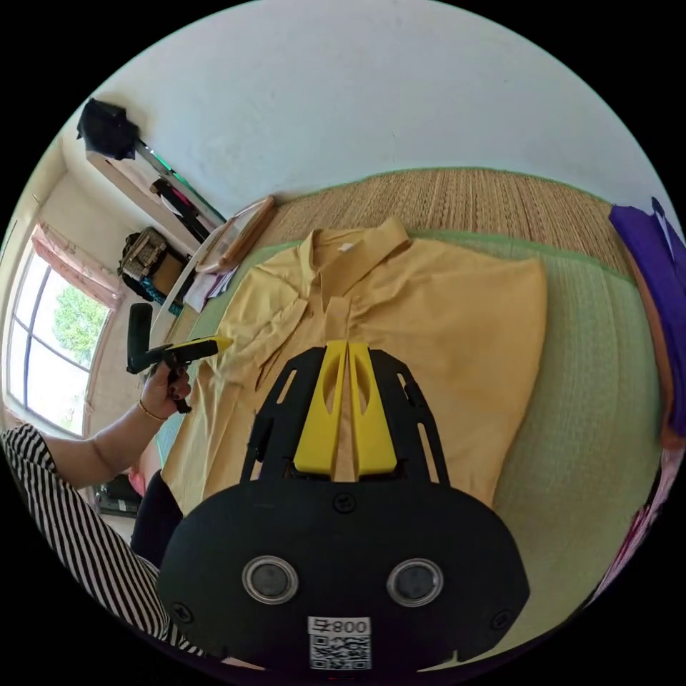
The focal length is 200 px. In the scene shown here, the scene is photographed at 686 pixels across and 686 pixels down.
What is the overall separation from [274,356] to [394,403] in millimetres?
295

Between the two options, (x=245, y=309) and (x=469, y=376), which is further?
(x=245, y=309)

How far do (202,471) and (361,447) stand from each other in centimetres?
46.2

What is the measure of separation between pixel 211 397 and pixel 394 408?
0.444 m

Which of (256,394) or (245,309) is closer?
(256,394)

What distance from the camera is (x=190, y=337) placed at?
59.7 cm

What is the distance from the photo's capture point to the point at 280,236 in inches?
21.15

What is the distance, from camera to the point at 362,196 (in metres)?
0.423

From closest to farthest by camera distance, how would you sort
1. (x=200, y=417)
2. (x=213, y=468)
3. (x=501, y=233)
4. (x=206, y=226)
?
1. (x=501, y=233)
2. (x=213, y=468)
3. (x=200, y=417)
4. (x=206, y=226)

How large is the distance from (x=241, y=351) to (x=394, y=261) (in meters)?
0.330

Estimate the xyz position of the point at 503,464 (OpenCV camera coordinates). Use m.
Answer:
(0.155, 0.114, 0.142)

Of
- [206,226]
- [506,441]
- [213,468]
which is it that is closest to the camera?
[506,441]

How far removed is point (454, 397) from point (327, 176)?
693mm

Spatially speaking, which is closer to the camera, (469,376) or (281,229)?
(469,376)

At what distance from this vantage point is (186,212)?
0.749m

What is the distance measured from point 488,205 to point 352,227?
0.913 feet

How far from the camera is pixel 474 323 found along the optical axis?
0.202 m

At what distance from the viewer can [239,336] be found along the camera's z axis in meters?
0.402

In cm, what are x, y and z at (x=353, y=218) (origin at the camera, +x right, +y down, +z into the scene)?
(1.6, -29.4, 40.2)

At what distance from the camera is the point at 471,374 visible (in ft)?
0.615

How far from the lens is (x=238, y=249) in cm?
57.5

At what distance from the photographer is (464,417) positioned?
6.95 inches

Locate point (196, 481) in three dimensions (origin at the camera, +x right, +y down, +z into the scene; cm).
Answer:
(-33.6, 29.8, 31.5)
